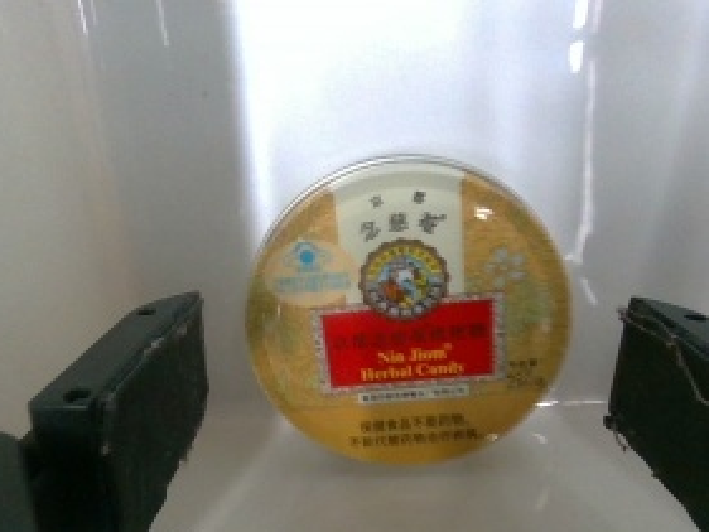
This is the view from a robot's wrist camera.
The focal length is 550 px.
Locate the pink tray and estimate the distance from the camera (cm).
This photo doesn't show any pink tray.

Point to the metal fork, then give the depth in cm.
I'd need a view that shows the metal fork, and this one doesn't.

Locate a round yellow candy tin with one point.
x=407, y=308

